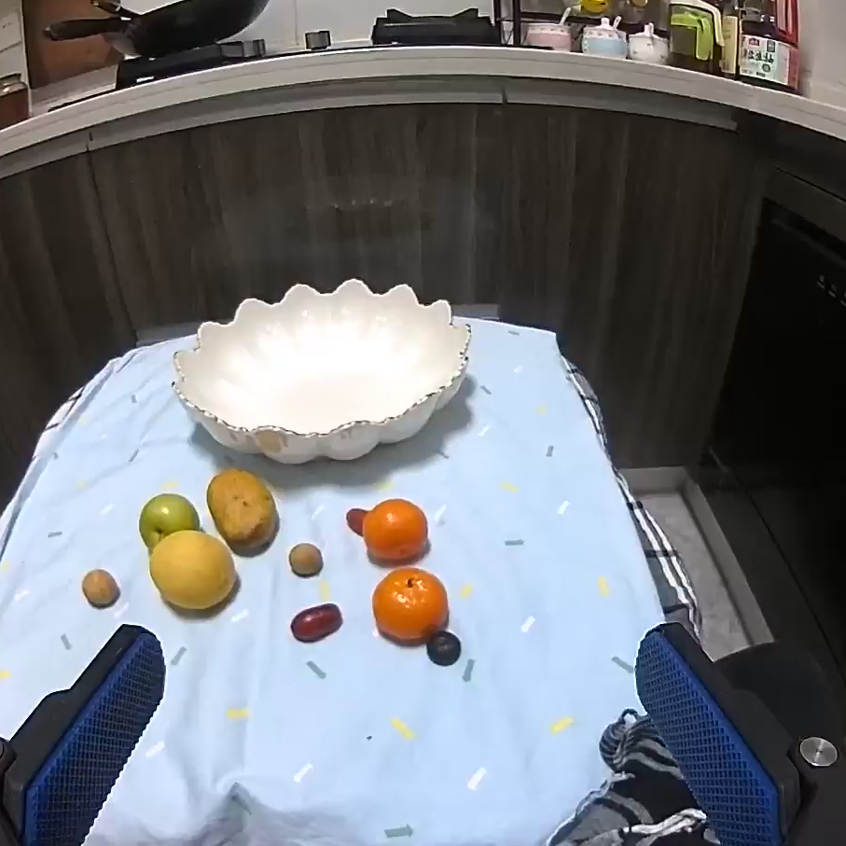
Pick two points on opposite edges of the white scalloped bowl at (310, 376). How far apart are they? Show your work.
Actual span ≈ 27.1 cm
Edge pixels: (174, 383), (466, 361)
Span in pixels = √((466 - 174)² + (383 - 361)²) = 293 px
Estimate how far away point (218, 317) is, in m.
0.833
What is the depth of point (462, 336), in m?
0.529
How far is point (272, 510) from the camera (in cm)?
42.1
